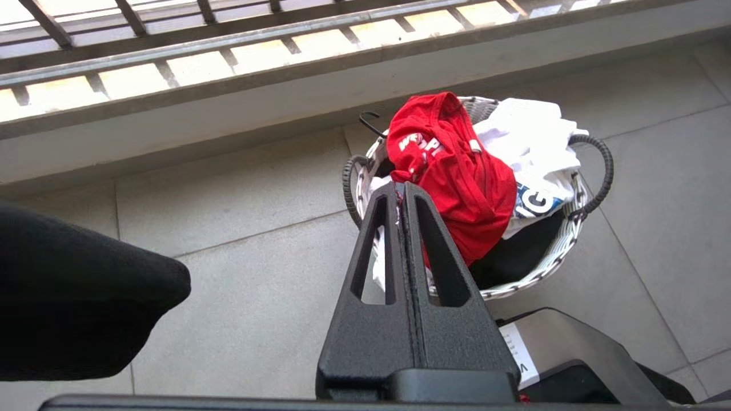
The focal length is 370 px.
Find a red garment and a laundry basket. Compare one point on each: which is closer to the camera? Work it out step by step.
Red garment: pixel (465, 177), depth ≈ 50.7 cm
Laundry basket: pixel (372, 164), depth ≈ 62.2 cm
Comparison: 50.7 < 62.2
Answer: red garment
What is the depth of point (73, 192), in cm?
89.6
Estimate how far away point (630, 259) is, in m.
0.924
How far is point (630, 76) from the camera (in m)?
1.106
